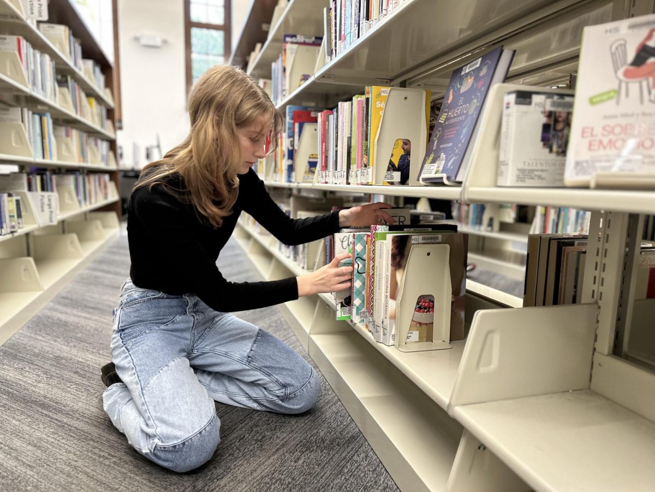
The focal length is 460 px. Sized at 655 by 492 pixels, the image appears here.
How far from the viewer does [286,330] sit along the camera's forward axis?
2.19 metres

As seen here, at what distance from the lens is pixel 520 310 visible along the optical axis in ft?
2.87

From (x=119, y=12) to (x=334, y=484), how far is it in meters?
7.27

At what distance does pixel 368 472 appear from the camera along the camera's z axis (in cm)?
117

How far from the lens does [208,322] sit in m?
1.48

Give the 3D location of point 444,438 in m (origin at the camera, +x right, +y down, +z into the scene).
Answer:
(0.30, 0.49, 1.19)

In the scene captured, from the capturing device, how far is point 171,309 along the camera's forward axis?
1360 millimetres

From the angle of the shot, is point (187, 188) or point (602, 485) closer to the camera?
point (602, 485)

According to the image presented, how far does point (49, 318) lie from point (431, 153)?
81.4 inches

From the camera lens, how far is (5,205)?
2209 mm

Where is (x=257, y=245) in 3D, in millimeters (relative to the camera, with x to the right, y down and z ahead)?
(-605, -2, 4031)

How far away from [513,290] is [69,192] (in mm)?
3438

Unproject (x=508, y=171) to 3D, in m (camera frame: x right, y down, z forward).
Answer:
(0.31, -0.13, 0.80)

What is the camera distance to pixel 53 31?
3498 mm

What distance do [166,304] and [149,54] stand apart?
6.49m

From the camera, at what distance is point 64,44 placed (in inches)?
137

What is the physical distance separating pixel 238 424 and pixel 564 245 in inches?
40.2

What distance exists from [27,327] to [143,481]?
1.41m

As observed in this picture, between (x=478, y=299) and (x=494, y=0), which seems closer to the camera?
(x=494, y=0)

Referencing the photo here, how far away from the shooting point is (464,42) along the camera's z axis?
1349mm

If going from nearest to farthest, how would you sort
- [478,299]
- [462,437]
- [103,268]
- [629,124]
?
[629,124]
[462,437]
[478,299]
[103,268]

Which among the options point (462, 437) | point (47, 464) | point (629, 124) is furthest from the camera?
point (47, 464)
